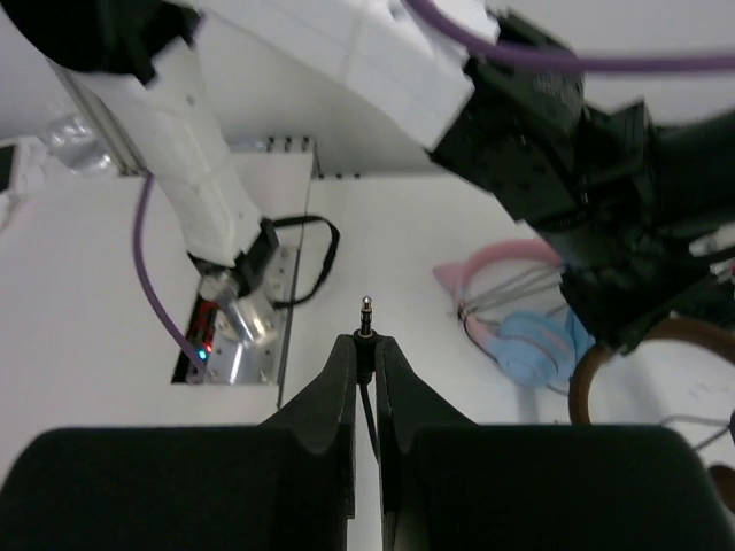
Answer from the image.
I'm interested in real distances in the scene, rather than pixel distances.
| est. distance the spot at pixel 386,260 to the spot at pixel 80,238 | 18.0 in |
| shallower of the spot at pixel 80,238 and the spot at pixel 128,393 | the spot at pixel 128,393 |
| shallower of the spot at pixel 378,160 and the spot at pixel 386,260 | the spot at pixel 386,260 |
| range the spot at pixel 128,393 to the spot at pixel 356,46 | 19.3 in |
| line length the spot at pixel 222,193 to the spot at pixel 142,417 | 11.7 in |
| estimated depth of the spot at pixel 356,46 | 8.4 in |
